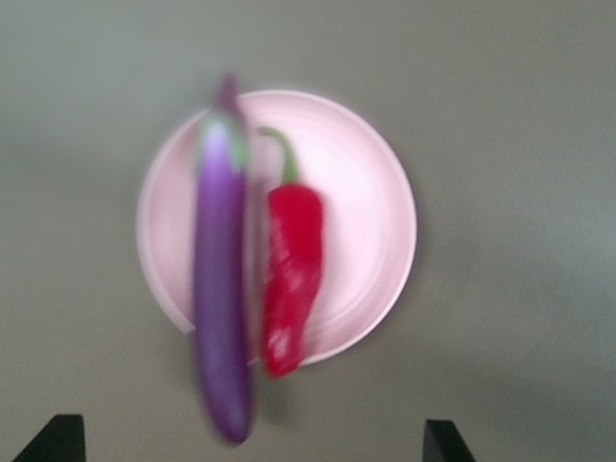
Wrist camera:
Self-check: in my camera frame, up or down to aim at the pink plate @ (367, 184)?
Up

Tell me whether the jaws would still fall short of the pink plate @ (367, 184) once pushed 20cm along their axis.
Yep

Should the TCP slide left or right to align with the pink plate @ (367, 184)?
Right

